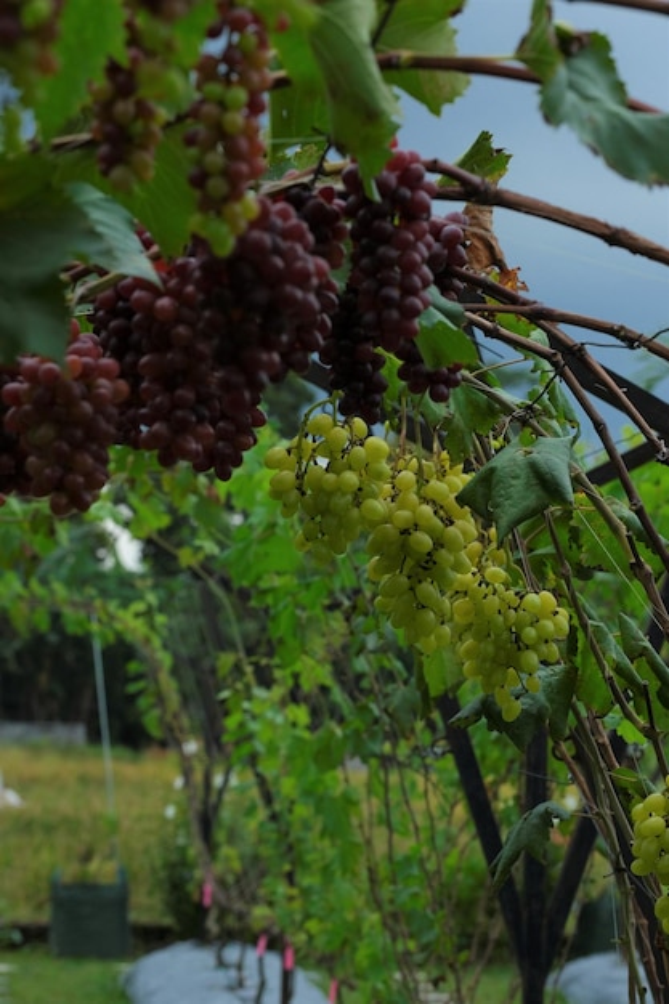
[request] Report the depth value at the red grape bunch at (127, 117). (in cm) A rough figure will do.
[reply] The z-distance from the camera to the red grape bunch at (127, 117) is 148 centimetres.
